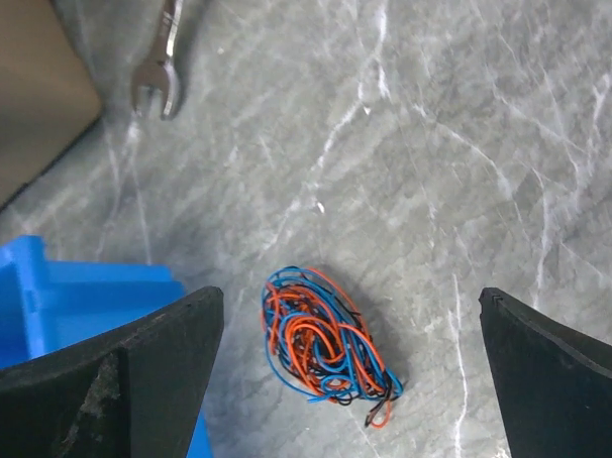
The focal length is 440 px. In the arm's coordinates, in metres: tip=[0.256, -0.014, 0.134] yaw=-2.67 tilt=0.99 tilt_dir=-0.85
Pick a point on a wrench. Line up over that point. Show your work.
Wrench: at (154, 76)
Going straight down, the gripper lands at: (431, 286)
Offset right in the picture ~ -0.212 m
Offset up in the picture ~ 0.162 m
Picture right, in the arm's axes = (cos(yaw), sin(yaw)) = (cos(-2.67), sin(-2.67)) = (-0.891, -0.454)
Picture up, in the arm's axes = (-sin(yaw), cos(yaw)) = (0.454, -0.891)
Move = offset right * picture right + offset up * picture up = -0.212 * (-0.891, -0.454) + 0.162 * (0.454, -0.891) = (0.262, -0.048) m
Target = tip + move = (0.256, -0.014) + (0.262, -0.048) = (0.518, -0.062) m
Length of the move = sqrt(0.262**2 + (-0.048)**2) = 0.266 m
Lined up already (within 0.02 m)? 0.266 >= 0.02, so no
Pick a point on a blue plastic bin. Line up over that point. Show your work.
Blue plastic bin: at (70, 308)
Going straight down, the gripper lands at: (431, 286)
Offset right in the picture ~ -0.183 m
Offset up in the picture ~ -0.012 m
Picture right, in the arm's axes = (cos(yaw), sin(yaw)) = (cos(-2.67), sin(-2.67)) = (-0.891, -0.454)
Picture up, in the arm's axes = (-sin(yaw), cos(yaw)) = (0.454, -0.891)
Move = offset right * picture right + offset up * picture up = -0.183 * (-0.891, -0.454) + (-0.012) * (0.454, -0.891) = (0.158, 0.094) m
Target = tip + move = (0.256, -0.014) + (0.158, 0.094) = (0.414, 0.080) m
Length of the move = sqrt(0.158**2 + 0.094**2) = 0.184 m
Lined up already (within 0.02 m)? 0.184 >= 0.02, so no
